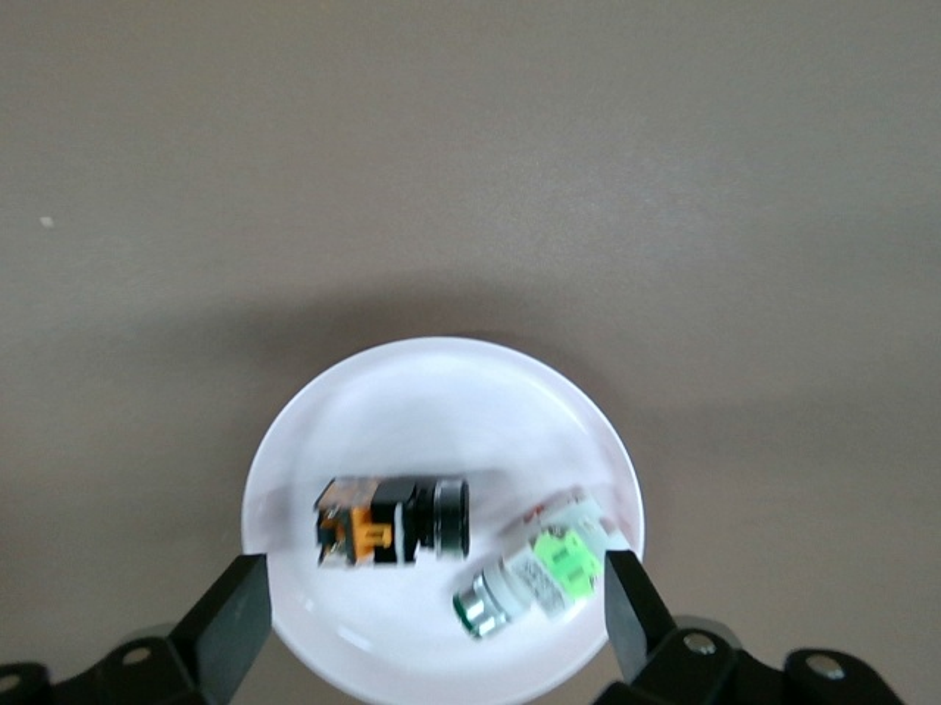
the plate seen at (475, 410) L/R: right
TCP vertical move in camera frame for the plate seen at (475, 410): up
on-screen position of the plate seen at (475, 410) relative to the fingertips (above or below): above
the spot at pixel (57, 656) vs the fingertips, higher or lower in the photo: lower
